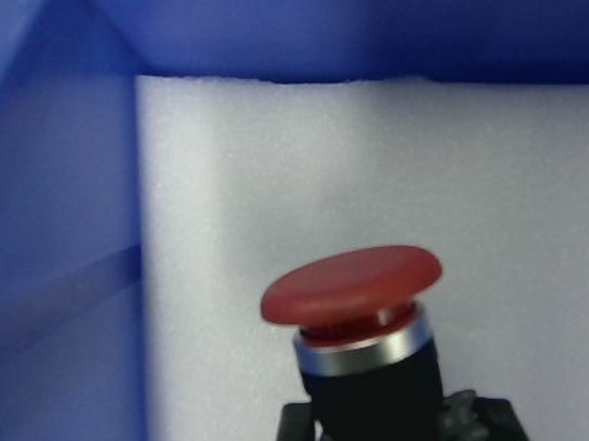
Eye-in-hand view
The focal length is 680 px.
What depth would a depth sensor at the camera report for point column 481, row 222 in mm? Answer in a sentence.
From the look of it, point column 481, row 222 is 207 mm from the camera.
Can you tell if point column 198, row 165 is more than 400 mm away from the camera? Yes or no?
no
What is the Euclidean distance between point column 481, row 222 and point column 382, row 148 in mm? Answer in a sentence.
A string stretched from point column 481, row 222 to point column 382, row 148 would measure 39 mm.
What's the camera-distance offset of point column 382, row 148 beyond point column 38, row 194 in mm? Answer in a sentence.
Point column 382, row 148 is farther from the camera than point column 38, row 194 by 47 mm.
